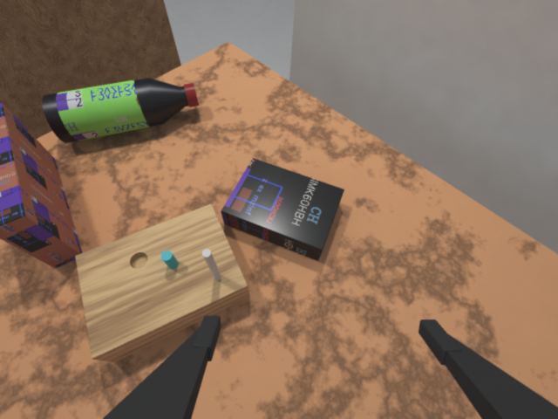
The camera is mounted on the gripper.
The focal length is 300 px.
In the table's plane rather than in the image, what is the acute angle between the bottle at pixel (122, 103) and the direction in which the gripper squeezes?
roughly 19°
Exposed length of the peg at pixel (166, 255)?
roughly 22 mm
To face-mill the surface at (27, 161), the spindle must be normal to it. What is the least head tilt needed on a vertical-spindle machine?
roughly 90°
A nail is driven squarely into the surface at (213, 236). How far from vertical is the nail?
roughly 0°
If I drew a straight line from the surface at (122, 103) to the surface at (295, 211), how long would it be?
roughly 251 mm
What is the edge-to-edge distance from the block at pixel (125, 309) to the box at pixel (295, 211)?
roughly 6 mm
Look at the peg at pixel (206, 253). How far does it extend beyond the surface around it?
roughly 57 mm
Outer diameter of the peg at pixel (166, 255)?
roughly 10 mm
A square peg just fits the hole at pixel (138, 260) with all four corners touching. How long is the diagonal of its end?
roughly 16 mm
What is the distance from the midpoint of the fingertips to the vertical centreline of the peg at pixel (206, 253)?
roughly 93 mm
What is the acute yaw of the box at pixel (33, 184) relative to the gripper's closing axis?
roughly 58°
